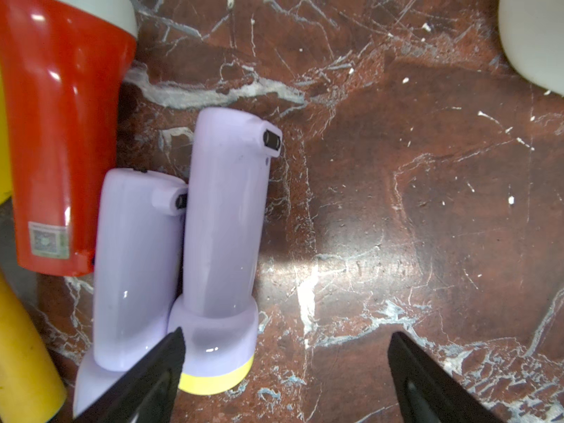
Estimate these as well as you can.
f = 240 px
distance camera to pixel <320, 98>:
0.13 metres
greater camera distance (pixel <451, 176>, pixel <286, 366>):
pixel <286, 366>
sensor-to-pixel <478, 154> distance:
0.14 metres
